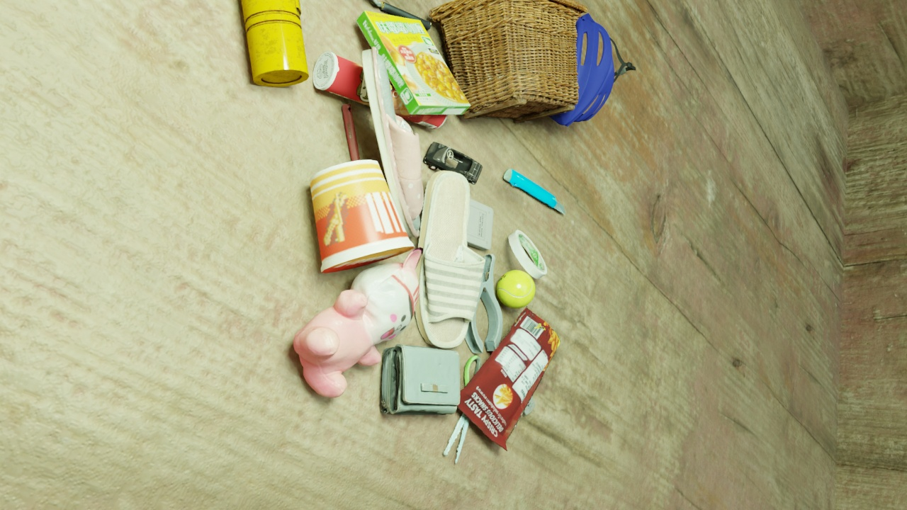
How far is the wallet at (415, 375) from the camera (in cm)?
94.6
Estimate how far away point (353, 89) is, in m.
0.93
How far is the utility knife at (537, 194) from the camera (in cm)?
121.7
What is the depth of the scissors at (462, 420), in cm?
102.5
